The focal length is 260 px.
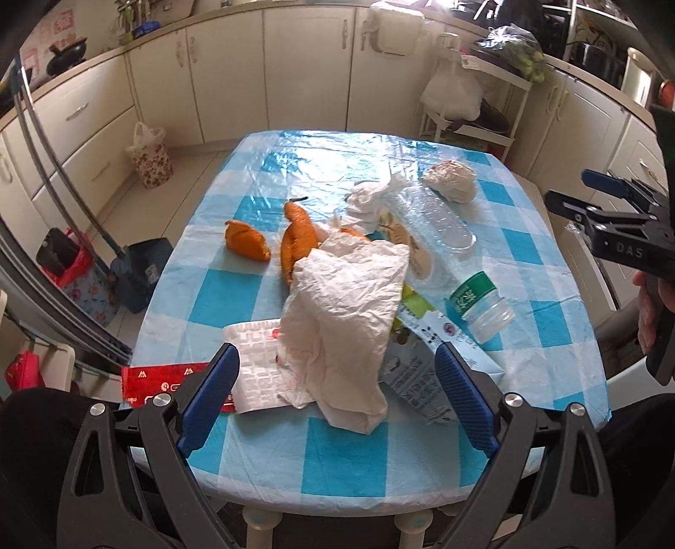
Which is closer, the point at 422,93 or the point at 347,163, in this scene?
the point at 347,163

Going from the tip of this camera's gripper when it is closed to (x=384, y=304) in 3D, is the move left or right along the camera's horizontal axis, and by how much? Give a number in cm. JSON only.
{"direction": "right", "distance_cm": 3.1}

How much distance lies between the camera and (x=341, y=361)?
16.5cm

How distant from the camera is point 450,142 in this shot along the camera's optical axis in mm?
855

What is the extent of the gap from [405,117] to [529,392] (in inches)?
45.46

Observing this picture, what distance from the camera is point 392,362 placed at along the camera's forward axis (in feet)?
0.531

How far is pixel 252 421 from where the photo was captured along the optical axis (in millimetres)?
153

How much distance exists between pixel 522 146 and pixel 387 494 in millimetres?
1213

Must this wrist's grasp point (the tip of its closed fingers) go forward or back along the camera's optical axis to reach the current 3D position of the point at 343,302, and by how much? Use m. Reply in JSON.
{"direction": "forward", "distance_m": 0.030}

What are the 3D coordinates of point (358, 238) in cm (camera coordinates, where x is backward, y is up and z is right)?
(-21.5, 3.0, 1.9)

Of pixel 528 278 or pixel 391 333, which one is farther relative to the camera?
pixel 528 278

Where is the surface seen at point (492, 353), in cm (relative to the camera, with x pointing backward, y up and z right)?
(-19.3, -7.0, 13.9)

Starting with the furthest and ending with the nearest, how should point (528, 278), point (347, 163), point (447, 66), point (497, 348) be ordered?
point (447, 66)
point (347, 163)
point (528, 278)
point (497, 348)

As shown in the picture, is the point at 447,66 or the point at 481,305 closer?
the point at 481,305

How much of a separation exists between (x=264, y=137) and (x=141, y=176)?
1.033m

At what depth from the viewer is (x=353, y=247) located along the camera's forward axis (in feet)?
0.694

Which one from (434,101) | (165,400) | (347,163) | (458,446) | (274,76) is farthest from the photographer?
(274,76)

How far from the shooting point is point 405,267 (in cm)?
18.8

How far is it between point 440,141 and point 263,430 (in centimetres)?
104.5

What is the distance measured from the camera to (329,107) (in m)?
0.983

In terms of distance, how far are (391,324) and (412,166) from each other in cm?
29.4

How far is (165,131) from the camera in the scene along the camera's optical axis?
1.012m

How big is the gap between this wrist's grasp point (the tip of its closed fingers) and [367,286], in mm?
50

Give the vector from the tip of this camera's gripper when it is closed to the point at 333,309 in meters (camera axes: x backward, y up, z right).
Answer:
(-0.029, 0.013, -0.001)

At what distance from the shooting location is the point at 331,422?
6.05 inches

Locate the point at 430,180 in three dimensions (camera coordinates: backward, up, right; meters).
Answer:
(-0.306, 0.121, 0.122)

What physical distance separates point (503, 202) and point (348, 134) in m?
0.281
